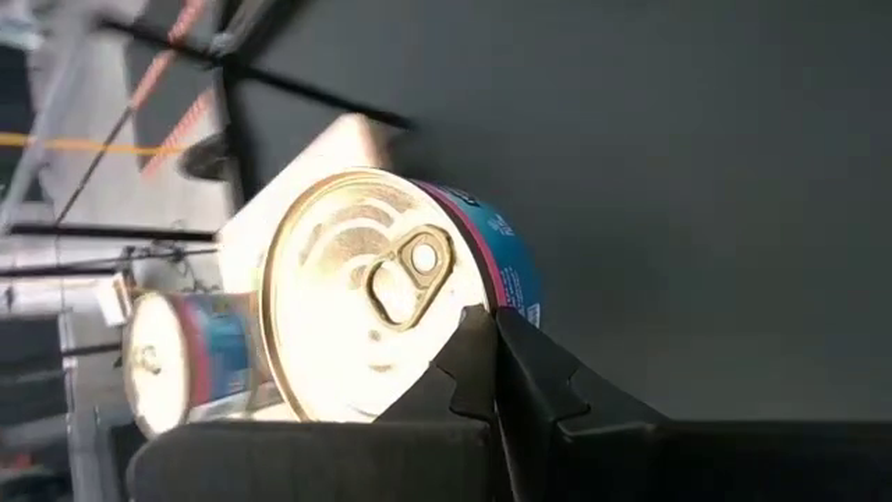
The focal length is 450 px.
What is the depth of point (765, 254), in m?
0.189
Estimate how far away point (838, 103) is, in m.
0.174
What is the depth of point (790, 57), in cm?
18.3
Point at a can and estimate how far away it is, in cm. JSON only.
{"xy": [395, 251], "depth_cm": 12.7}
